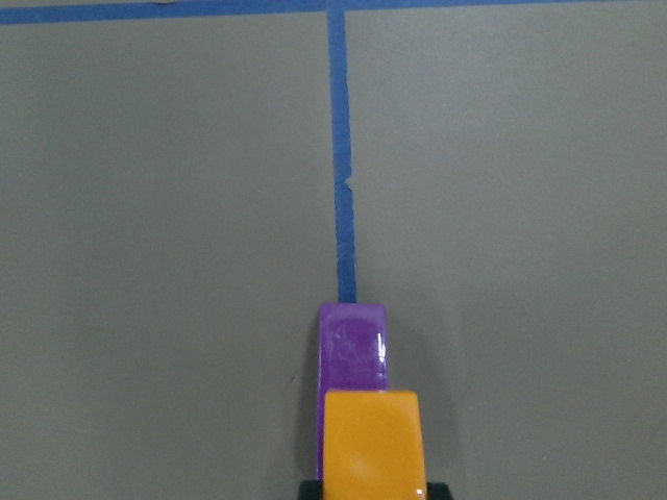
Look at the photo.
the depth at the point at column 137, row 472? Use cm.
around 23.6 cm
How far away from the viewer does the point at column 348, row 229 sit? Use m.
around 0.253 m
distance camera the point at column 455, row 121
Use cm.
around 26.1 cm
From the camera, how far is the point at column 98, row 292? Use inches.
around 9.8 in
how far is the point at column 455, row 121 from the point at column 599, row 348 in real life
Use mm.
around 140 mm
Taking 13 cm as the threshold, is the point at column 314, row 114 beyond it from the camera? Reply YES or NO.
YES
